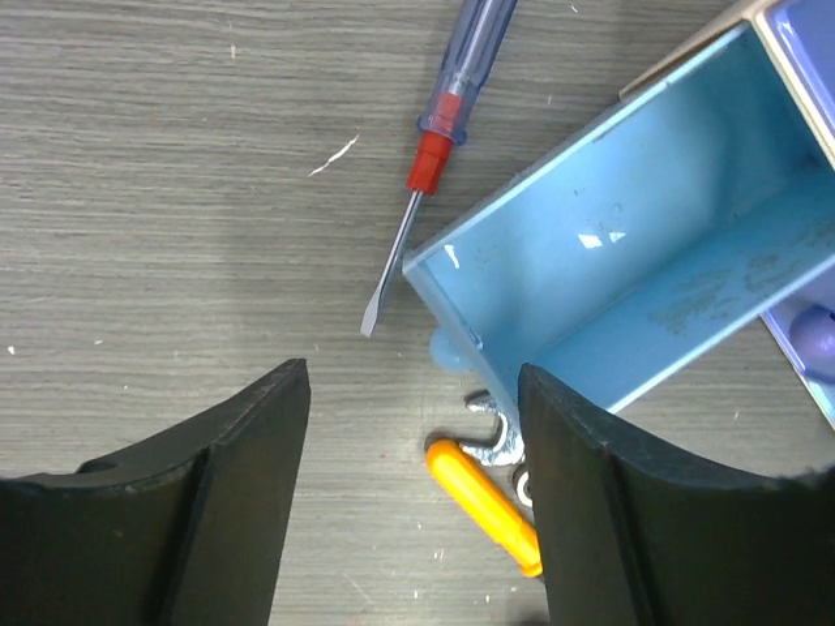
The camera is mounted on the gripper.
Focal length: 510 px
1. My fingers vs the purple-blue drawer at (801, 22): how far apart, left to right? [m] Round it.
right by 0.10 metres
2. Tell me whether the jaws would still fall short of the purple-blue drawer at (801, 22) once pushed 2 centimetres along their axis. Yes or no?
yes
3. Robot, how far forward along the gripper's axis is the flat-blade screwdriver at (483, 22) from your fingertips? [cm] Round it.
12 centimetres
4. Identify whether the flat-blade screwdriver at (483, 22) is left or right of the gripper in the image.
right
